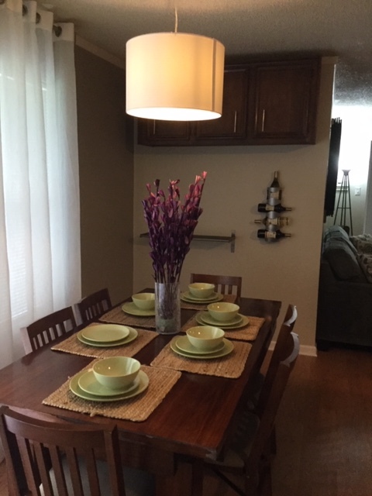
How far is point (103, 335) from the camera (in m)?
1.812
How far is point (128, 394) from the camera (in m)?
1.393
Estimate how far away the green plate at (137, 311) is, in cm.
224.6
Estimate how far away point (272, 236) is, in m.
3.621
